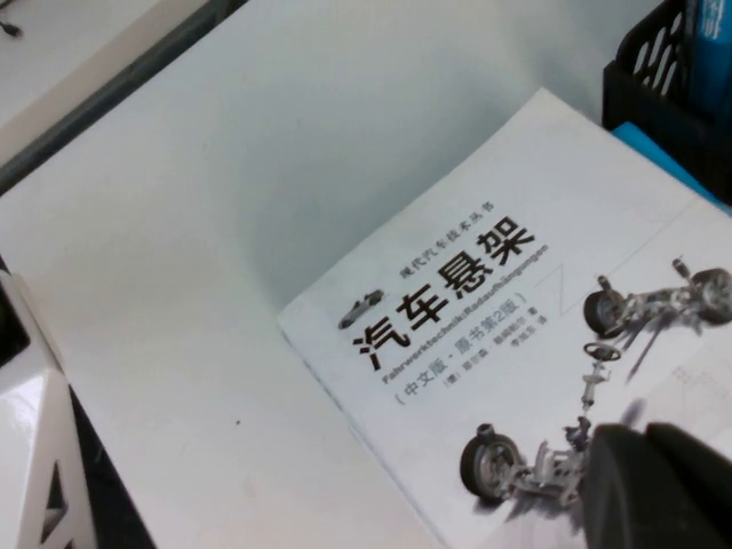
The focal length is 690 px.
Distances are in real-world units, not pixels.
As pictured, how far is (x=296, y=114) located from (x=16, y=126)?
0.889ft

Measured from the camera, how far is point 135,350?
48.6 cm

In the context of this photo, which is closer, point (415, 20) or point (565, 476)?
point (565, 476)

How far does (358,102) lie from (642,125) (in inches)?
9.16

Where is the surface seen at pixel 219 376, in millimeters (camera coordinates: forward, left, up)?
(458, 95, -58)

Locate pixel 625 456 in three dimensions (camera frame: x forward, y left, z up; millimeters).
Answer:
(101, -38, -24)

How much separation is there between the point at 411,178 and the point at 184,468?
24.7cm

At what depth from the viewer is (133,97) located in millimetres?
622

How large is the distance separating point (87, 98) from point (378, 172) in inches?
12.66

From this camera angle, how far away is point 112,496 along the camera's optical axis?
455mm

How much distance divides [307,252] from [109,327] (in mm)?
154

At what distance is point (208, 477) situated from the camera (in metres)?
0.425

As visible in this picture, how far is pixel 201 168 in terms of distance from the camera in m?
0.555

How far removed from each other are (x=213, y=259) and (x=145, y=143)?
14.8 centimetres

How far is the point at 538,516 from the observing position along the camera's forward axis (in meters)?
0.287

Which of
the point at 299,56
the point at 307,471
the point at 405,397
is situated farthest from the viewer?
the point at 299,56

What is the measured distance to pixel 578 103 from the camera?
1.614 ft

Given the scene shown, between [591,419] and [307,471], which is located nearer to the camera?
[591,419]

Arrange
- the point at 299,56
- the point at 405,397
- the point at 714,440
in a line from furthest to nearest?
the point at 299,56
the point at 405,397
the point at 714,440

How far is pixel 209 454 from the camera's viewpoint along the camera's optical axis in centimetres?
43.2

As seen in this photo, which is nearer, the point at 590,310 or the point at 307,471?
the point at 590,310

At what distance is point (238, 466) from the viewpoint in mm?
423

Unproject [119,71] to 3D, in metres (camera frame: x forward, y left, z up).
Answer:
(0.661, 0.231, 0.206)
